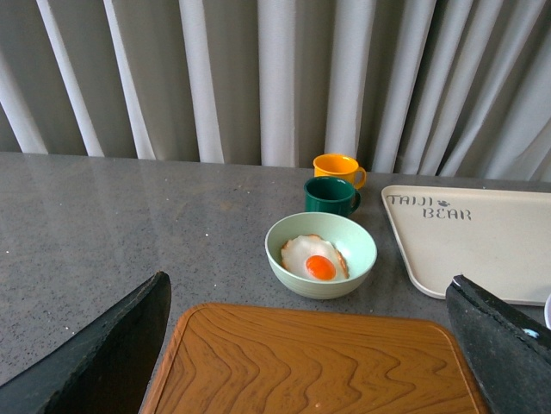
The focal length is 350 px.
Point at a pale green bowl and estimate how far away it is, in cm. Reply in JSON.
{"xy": [353, 241], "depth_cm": 43.8}
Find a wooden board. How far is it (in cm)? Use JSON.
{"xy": [236, 358], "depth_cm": 32.4}
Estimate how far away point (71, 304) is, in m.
0.394
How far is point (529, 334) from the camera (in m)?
0.073
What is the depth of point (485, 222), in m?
0.540
